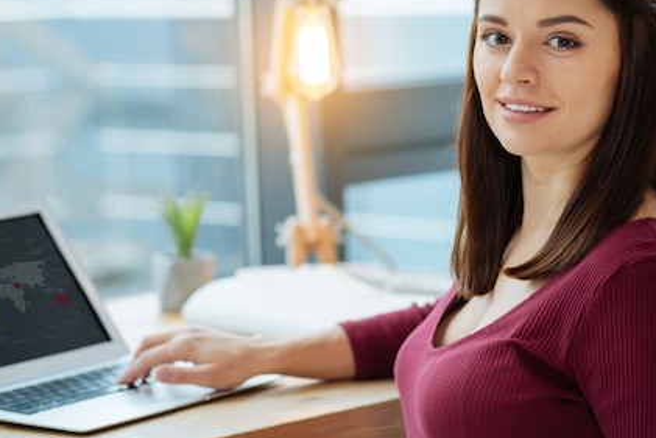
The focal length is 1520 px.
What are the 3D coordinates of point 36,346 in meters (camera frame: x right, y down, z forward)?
(-0.37, 0.16, 1.92)

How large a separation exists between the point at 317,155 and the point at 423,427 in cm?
135

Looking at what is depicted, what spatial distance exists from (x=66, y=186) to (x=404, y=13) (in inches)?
30.5

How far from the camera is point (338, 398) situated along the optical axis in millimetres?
1796

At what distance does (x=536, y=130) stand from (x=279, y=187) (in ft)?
4.47

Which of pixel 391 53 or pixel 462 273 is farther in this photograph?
pixel 391 53

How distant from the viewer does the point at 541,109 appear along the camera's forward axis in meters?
1.52

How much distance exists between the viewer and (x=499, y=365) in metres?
1.43

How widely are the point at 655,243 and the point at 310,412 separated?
50 centimetres

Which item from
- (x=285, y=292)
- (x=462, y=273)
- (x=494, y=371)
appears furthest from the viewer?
(x=285, y=292)

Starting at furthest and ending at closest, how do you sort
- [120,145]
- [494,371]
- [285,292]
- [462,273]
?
[120,145] > [285,292] > [462,273] > [494,371]

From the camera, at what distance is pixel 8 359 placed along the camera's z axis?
1888 mm

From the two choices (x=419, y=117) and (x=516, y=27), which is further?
(x=419, y=117)

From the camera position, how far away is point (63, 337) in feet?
6.41

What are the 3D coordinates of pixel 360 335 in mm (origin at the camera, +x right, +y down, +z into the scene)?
(41, 145, 1883)

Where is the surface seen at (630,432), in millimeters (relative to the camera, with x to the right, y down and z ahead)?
(260, 184, 1310)

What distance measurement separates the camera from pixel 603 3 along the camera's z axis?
57.9 inches

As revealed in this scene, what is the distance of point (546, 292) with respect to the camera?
57.1 inches

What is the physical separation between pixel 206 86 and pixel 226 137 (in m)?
0.11

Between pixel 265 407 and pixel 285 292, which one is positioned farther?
pixel 285 292

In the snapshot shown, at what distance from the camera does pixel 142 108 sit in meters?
2.86

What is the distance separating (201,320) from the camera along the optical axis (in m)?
2.19

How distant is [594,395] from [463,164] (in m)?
0.44
